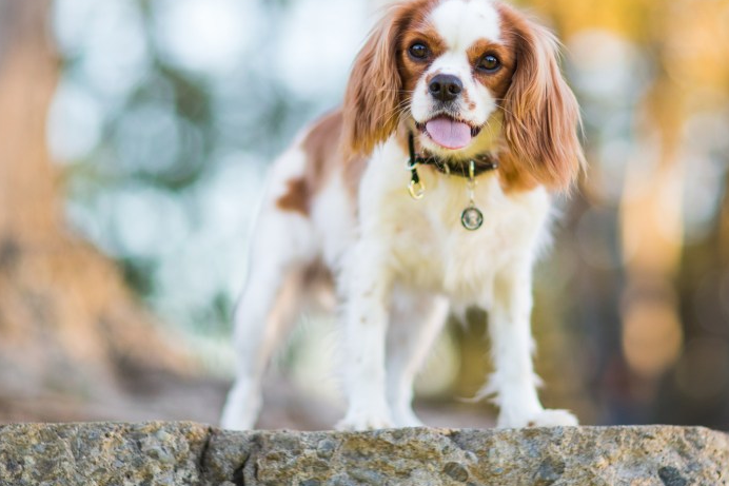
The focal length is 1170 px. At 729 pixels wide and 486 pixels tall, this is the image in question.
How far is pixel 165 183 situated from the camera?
46.1 ft

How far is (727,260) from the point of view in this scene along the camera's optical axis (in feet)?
72.5

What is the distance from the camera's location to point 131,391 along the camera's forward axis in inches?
294

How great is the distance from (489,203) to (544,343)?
9.83 meters

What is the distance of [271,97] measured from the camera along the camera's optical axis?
14715mm

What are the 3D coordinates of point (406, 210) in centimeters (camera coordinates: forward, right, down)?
(398, 14, -11)

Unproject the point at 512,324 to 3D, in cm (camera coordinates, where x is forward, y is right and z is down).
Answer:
(411, 52, 28)

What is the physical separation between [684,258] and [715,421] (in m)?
8.29

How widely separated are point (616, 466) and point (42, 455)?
5.32 feet

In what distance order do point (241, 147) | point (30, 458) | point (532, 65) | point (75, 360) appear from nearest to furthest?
point (30, 458), point (532, 65), point (75, 360), point (241, 147)

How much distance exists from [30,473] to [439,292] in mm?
1618

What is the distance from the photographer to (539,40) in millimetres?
4007

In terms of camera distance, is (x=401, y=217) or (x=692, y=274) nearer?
(x=401, y=217)

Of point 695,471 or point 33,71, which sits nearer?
point 695,471

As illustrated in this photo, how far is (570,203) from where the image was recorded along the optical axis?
1506cm

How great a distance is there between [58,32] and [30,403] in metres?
9.05

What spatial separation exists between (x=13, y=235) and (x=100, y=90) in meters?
7.60

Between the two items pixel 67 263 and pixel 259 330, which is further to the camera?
pixel 67 263

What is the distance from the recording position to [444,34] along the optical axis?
386 cm

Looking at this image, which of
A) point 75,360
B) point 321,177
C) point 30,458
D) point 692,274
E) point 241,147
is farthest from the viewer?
point 692,274

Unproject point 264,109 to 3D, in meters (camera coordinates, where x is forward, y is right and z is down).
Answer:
(14.72, -1.26, -1.69)

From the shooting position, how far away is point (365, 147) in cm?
408

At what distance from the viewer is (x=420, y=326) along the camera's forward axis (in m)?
4.75
